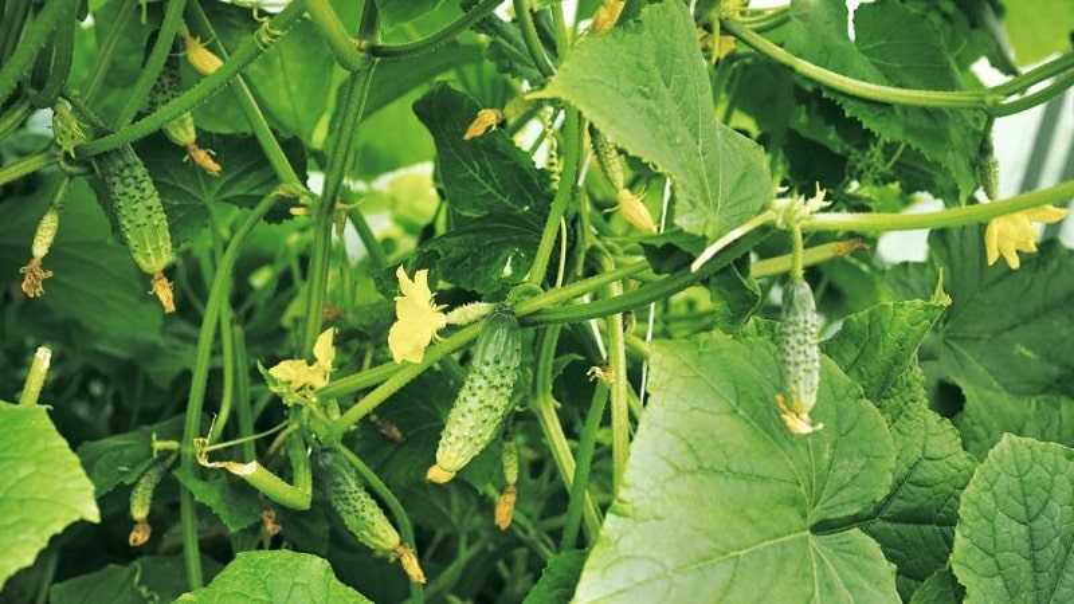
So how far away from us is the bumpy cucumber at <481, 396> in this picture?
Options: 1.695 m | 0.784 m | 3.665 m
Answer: 0.784 m
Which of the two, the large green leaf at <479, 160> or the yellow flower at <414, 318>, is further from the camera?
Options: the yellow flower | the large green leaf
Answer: the large green leaf
